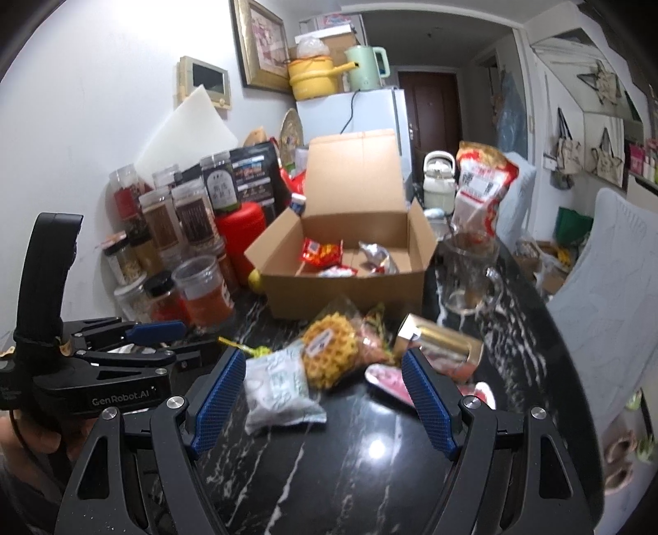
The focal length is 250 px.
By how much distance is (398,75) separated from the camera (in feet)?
8.891

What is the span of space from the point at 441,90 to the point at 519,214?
3.547 m

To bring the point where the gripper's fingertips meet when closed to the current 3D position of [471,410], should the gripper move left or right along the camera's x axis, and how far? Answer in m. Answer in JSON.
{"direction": "right", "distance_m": 0.051}

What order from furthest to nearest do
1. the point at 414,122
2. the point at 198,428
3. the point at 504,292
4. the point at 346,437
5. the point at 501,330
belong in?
the point at 414,122
the point at 504,292
the point at 501,330
the point at 346,437
the point at 198,428

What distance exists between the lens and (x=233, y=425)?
0.822 feet

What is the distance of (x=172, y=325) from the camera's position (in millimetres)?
195

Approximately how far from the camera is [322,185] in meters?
0.555

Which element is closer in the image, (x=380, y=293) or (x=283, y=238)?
(x=380, y=293)

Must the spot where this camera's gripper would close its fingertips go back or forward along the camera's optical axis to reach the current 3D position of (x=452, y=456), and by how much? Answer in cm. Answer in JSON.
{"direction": "back", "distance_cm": 6.9}

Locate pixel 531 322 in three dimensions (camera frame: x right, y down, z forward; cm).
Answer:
(32.6, 6.5, 29.7)

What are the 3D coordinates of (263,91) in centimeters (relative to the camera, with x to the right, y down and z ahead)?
(-26.0, -81.4, 84.2)

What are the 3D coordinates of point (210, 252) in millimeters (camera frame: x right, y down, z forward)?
(-198, -51, 411)

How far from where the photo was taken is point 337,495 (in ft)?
0.569

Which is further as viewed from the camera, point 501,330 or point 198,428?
point 501,330

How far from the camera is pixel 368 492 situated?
0.172 metres

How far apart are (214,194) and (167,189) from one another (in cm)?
8.7

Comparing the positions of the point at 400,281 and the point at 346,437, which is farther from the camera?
the point at 400,281

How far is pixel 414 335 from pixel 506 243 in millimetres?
570

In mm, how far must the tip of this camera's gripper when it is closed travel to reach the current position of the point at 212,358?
95

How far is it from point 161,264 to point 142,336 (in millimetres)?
295

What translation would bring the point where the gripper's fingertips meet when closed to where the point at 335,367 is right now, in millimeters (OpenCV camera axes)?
(12, 59, 142)

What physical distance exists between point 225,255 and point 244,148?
0.252 metres

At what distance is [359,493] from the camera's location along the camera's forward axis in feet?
0.564

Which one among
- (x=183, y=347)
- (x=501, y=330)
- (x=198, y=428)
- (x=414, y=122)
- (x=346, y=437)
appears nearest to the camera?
(x=198, y=428)

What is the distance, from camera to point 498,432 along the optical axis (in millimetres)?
60

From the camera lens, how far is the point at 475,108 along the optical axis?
2334 millimetres

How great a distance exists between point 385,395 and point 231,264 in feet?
1.169
